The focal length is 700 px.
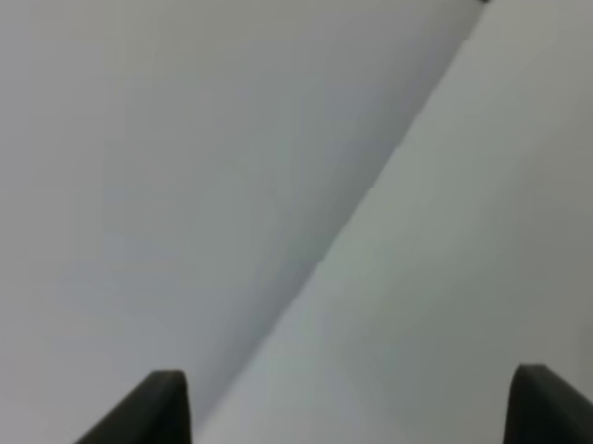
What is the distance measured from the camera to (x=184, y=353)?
0.622 m

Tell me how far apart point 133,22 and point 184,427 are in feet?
1.282

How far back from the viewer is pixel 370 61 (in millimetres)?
518

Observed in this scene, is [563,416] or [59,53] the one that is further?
[59,53]

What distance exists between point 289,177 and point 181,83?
4.43 inches

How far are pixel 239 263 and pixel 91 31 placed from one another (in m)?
0.215

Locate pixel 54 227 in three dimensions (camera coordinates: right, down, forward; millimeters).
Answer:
(-177, 5, 526)

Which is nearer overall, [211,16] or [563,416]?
[563,416]

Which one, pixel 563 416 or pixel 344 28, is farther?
pixel 344 28

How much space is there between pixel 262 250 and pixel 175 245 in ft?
0.234

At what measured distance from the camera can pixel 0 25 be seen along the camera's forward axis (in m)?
0.447

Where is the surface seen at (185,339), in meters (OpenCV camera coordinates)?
(-0.097, 0.103, 0.614)

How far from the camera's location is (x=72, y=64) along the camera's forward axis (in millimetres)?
469

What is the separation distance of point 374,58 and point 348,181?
0.333 feet

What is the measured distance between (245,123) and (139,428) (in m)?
0.433

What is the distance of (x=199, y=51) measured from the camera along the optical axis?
1.581 feet

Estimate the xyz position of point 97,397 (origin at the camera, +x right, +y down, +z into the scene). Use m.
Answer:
(-0.175, 0.155, 0.624)

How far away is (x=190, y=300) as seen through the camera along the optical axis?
0.593 metres

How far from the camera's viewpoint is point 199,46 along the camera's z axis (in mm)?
480

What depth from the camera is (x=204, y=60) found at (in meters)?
0.486

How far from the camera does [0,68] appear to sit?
1.510 ft
